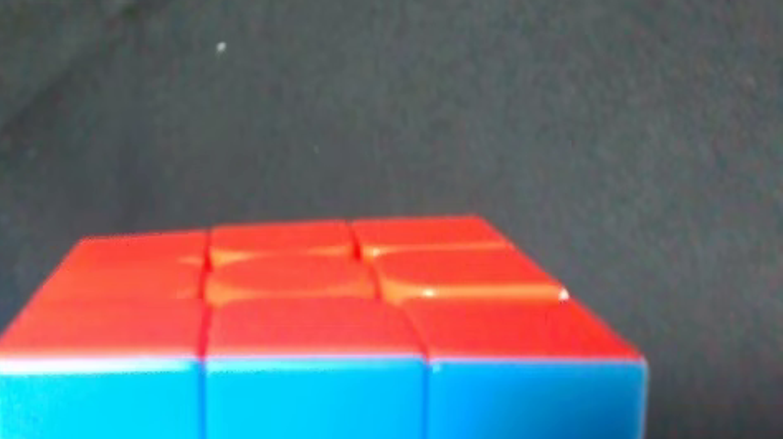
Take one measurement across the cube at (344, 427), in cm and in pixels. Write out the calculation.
Real span ≈ 1.8 cm
Edges: (205, 427), (422, 427)
Span in the image = 422 - 205 = 217 px
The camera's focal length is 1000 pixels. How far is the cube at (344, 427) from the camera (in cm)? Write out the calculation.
Depth = focal length · real span / span in the image = 1000 · 1.8 / 217 = 8.3 cm
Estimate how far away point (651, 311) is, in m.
0.168
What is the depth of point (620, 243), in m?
0.165
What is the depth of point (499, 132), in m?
0.160
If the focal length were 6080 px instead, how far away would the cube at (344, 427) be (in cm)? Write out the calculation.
Depth = focal length · real span / span in the image = 6080 · 1.8 / 217 = 50.4 cm
